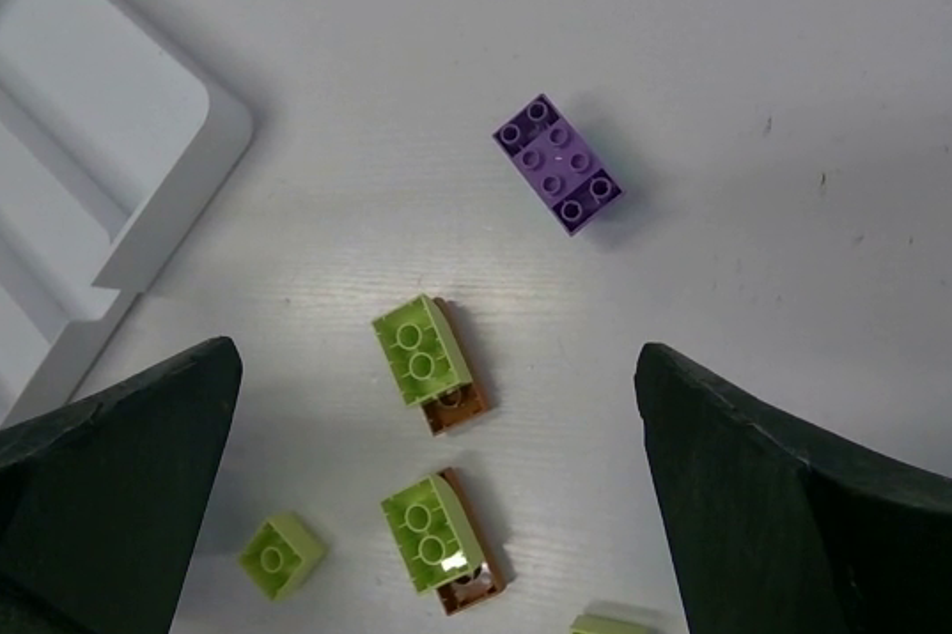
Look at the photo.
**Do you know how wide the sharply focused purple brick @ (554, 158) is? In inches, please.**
1.2in

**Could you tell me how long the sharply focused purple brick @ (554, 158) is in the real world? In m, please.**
0.060m

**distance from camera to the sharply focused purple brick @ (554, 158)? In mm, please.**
320mm

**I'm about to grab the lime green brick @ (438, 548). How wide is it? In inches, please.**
1.4in

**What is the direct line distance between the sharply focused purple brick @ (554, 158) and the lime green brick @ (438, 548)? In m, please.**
0.192m

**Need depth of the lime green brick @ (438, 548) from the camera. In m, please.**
0.331m

